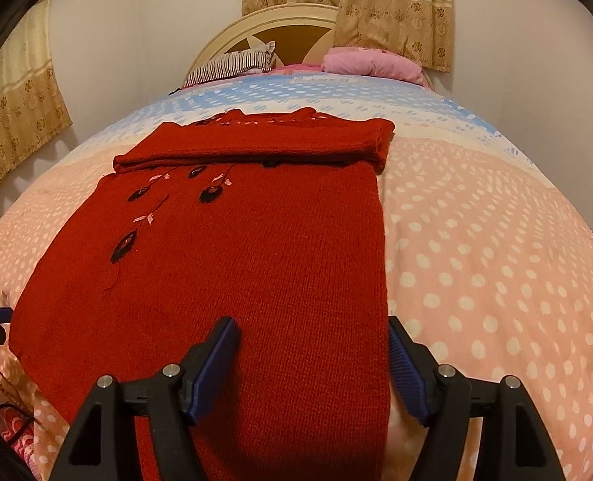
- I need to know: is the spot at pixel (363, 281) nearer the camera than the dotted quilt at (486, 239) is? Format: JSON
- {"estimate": true}
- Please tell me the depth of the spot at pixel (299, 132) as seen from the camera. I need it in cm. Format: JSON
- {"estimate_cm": 28.8}
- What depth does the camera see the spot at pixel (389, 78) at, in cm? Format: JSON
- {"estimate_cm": 103.1}
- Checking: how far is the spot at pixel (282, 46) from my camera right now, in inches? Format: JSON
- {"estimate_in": 54.4}
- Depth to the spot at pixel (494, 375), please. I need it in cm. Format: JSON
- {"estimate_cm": 8.1}
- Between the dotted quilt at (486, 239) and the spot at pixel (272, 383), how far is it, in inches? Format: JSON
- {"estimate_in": 7.0}
